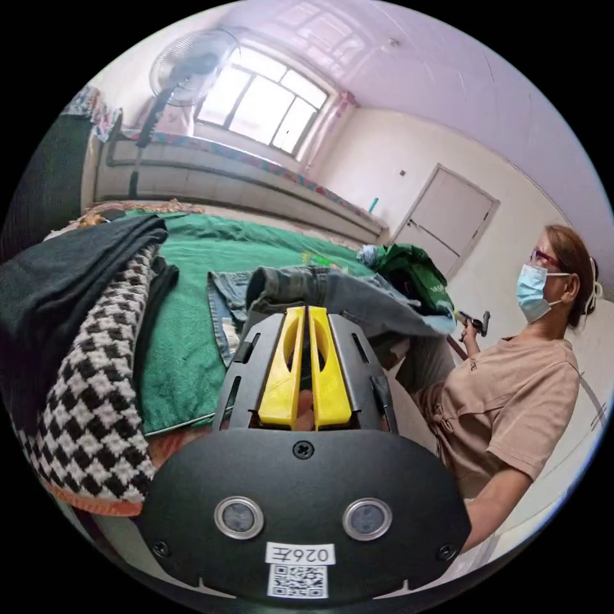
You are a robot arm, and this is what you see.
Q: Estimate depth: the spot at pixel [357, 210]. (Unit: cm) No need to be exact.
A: Roughly 290 cm from the viewpoint.
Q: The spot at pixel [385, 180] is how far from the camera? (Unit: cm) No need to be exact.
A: I'd estimate 350 cm.
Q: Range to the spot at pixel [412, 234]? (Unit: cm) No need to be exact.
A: The spot at pixel [412, 234] sits about 347 cm away.
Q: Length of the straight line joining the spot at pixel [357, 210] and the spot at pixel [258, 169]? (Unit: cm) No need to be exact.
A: About 199 cm.
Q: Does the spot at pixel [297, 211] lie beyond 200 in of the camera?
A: no
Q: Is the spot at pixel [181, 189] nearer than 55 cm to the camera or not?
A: no
